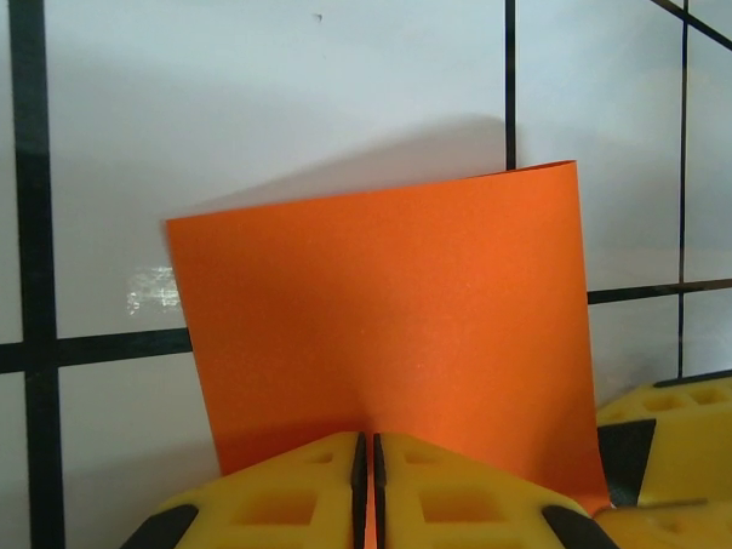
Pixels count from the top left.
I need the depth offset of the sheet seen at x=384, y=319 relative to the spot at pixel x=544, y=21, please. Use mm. -32 millimeters.
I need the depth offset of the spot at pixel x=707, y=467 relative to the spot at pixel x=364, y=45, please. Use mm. 32 millimeters.
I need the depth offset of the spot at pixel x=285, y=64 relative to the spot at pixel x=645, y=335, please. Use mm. -79 millimeters.
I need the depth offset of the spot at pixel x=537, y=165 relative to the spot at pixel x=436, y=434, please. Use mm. 24 millimeters.
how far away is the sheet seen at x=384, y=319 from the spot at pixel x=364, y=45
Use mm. 54 millimeters.
